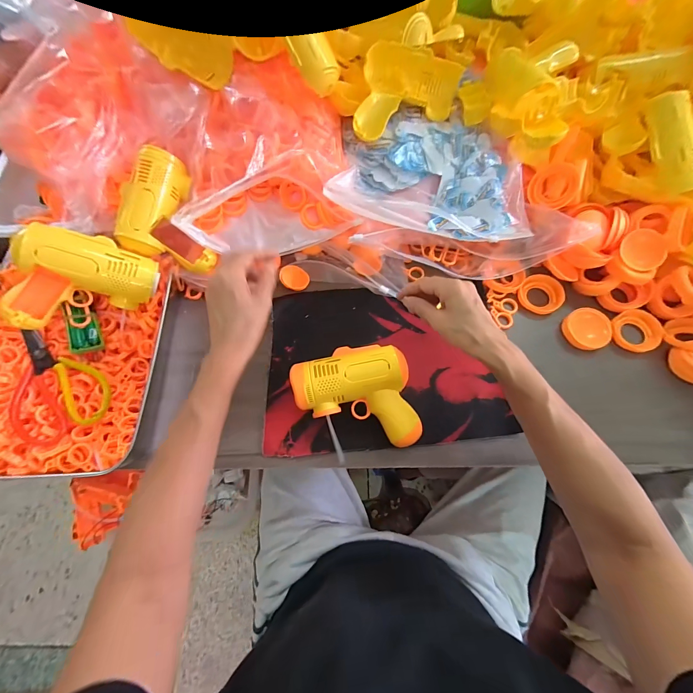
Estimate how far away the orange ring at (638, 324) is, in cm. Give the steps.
Edge pixels: (612, 331), (663, 331)
Actual size ≈ 7.1 cm
Size in pixels = 663 - 612 = 51 px
Focal length ≈ 310 px
Depth = focal length * actual size / size in pixels = 310 * 7.1 / 51 = 43.2 cm
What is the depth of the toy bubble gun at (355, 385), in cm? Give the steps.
Edge pixels: (294, 403), (408, 374)
Actual size ≈ 14.4 cm
Size in pixels = sqrt((408 - 294)^2 + (403 - 374)^2) = 118 px
Depth = focal length * actual size / size in pixels = 310 * 14.4 / 118 = 37.8 cm
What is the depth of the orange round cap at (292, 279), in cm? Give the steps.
Edge pixels: (279, 278), (309, 278)
Actual size ≈ 4.7 cm
Size in pixels = 309 - 279 = 30 px
Depth = focal length * actual size / size in pixels = 310 * 4.7 / 30 = 48.6 cm
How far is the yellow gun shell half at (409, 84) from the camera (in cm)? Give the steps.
Edge pixels: (363, 69), (465, 69)
Actual size ≈ 13.4 cm
Size in pixels = 465 - 363 = 102 px
Depth = focal length * actual size / size in pixels = 310 * 13.4 / 102 = 40.7 cm
